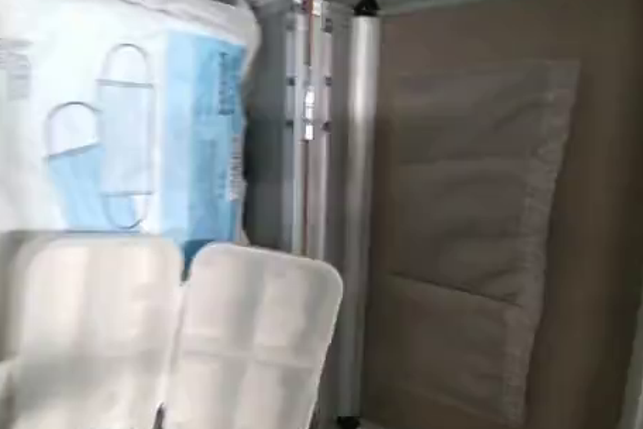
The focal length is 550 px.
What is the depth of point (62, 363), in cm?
21.8
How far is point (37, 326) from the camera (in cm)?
20.7
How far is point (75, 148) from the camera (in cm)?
22.0
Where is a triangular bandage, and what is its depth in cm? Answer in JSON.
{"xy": [463, 234], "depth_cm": 25.3}
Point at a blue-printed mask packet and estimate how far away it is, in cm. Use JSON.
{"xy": [138, 115], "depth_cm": 23.3}
